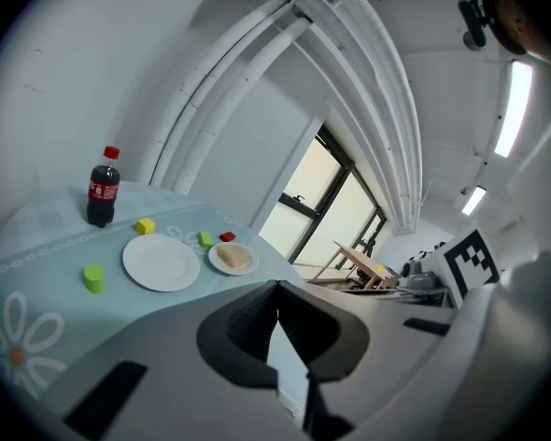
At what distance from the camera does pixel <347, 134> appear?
1175 mm
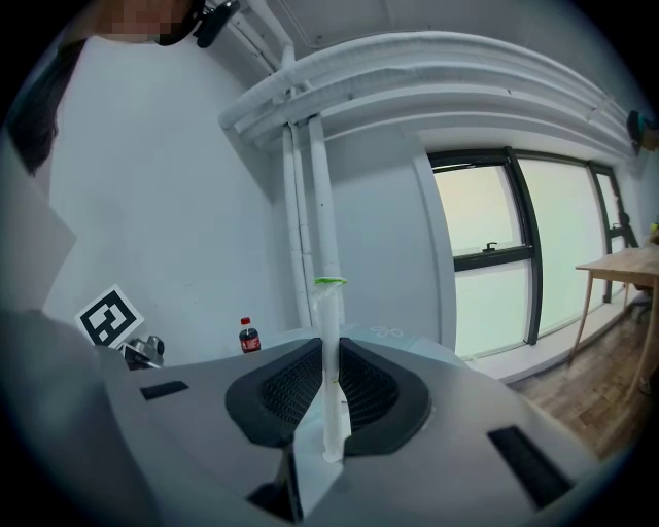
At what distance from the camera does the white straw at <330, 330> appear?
105 mm
